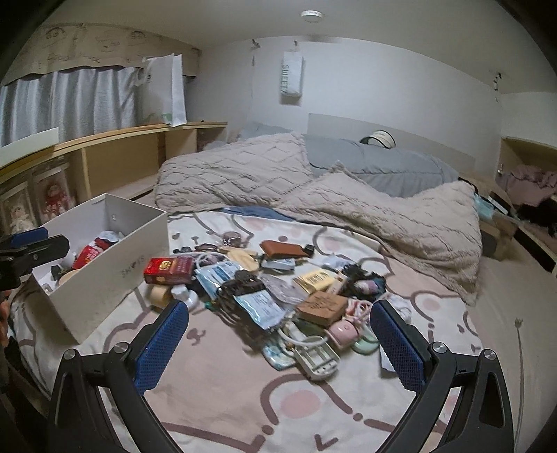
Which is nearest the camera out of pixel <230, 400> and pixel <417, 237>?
Pixel <230, 400>.
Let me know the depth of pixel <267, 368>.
Approximately 0.253 meters.
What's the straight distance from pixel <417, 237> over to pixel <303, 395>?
Approximately 0.455 meters.
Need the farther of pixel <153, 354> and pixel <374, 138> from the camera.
Pixel <374, 138>.
